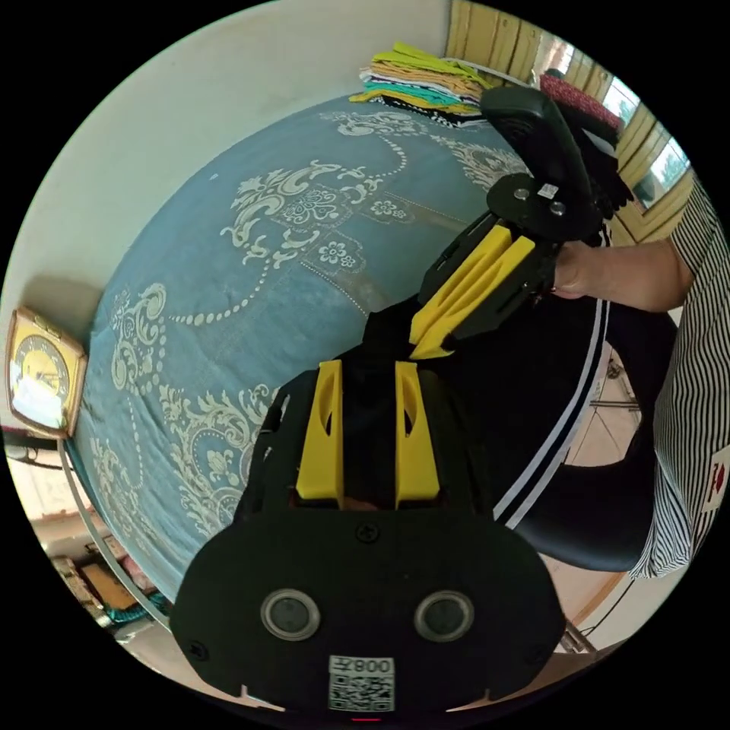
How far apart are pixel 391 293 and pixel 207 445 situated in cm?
35.3

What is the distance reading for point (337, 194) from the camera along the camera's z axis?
0.302 meters

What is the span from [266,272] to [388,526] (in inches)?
13.55

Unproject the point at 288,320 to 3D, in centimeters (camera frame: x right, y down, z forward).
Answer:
(-10.8, -6.9, 27.4)

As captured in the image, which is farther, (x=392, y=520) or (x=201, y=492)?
(x=201, y=492)

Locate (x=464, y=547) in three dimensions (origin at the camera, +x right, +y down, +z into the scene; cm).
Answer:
(2.6, 4.7, 4.2)

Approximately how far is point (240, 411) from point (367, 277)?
0.254 metres

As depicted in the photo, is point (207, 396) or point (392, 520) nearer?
point (392, 520)

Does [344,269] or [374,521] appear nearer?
[374,521]

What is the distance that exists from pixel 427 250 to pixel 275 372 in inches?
10.90

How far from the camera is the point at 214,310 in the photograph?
0.920ft

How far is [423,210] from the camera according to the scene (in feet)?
0.956

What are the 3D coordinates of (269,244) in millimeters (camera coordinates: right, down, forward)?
(-161, -207, 291)

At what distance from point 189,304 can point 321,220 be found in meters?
0.269

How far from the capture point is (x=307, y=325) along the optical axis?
0.272 metres

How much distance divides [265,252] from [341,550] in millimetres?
376

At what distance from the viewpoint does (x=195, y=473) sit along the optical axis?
0.829 ft

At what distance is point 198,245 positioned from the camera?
0.976 ft

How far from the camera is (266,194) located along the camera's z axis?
306mm

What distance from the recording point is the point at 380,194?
0.299 meters

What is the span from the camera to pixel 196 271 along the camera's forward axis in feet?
0.953
